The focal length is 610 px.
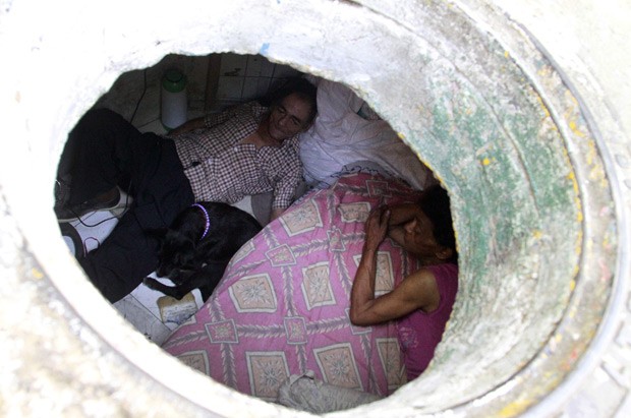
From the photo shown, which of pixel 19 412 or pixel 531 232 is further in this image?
pixel 531 232

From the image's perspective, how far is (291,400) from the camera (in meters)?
2.86

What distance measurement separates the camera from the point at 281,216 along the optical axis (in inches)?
137

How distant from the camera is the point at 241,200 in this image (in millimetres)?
4000

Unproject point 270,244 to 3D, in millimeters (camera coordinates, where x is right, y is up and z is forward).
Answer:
(-250, -197, 3393)

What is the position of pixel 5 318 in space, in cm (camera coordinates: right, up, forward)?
(-67, -24, 133)

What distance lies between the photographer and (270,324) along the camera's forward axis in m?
3.16

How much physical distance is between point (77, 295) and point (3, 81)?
0.55 m

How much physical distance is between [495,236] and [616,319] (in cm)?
58

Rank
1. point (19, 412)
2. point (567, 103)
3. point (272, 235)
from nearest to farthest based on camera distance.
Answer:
point (19, 412), point (567, 103), point (272, 235)

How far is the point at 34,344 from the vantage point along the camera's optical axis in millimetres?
1320

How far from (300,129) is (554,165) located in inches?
75.6

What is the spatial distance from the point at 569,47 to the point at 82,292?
5.40ft

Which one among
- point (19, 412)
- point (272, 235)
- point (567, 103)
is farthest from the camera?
point (272, 235)

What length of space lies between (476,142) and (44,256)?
1.47m

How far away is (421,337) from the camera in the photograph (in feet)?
9.51

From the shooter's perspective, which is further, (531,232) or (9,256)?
(531,232)

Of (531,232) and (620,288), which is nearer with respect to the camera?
(620,288)

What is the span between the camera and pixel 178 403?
1.35 m

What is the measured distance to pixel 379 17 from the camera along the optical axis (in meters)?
2.06

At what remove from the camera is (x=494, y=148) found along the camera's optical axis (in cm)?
211

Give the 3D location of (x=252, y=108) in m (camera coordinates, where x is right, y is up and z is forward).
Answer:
(-0.39, 0.62, 3.78)

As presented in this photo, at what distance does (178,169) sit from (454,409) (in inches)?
93.6
